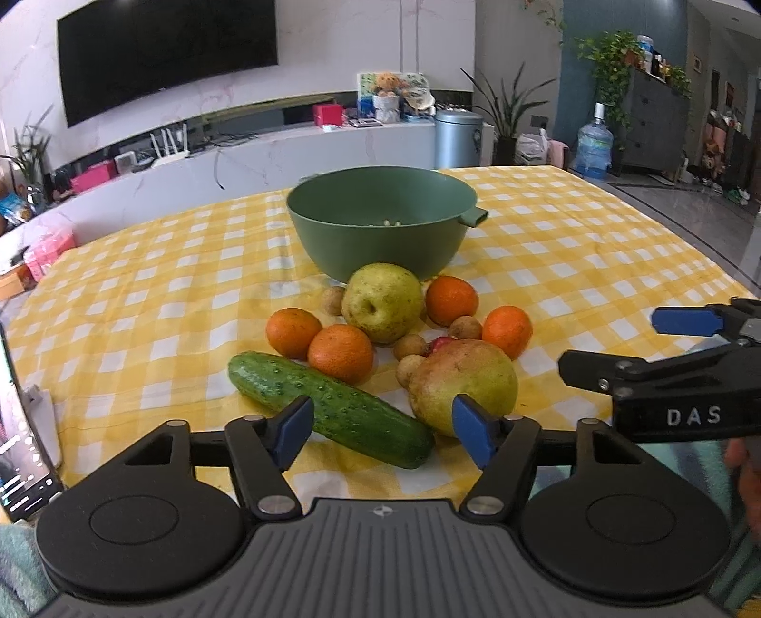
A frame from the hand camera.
If the orange seen at (451, 300) tows the cucumber seen at (328, 408) behind it, which way is the pair heading in the image, right or left?
Answer: Right.
Which direction word would mislead someone about where the orange seen at (451, 300) is relative to the cucumber seen at (328, 408), right or left?
Answer: Left.
Which of the image's two halves, right or left, should you print if you want the part of the yellow checked cloth seen at (546, 247) out of the print?
Answer: Left.
If someone blew on the yellow checked cloth seen at (546, 247) from the side facing away from the middle of the photo, which way would it drift in the image, right or left?
Answer: Left.
